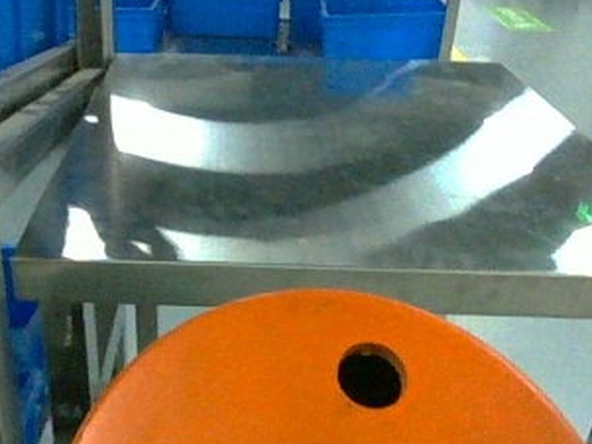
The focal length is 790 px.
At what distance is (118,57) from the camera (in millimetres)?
1096

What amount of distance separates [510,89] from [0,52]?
0.623 metres

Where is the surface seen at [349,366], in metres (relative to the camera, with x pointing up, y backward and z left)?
(-0.013, -0.070, -0.005)

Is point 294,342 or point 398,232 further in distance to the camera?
point 398,232

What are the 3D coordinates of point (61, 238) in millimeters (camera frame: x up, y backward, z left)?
(-13, -596, 181)

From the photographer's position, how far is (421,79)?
1080 mm

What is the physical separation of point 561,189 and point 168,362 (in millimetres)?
742

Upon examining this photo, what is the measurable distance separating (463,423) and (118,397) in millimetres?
29

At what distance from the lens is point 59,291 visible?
570mm

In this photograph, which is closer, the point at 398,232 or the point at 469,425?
the point at 469,425

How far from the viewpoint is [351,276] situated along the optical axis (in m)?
0.597

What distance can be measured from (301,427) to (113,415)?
16mm

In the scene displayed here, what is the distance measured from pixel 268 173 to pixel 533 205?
237mm

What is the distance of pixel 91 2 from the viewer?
1.035 metres

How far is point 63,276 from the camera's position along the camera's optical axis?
56.7cm

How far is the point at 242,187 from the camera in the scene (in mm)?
730

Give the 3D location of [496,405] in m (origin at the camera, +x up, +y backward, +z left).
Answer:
(-0.016, -0.068, -0.017)

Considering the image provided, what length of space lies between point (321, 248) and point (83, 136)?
1.086ft

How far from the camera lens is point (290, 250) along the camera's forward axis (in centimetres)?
61.9

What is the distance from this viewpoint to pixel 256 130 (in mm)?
867
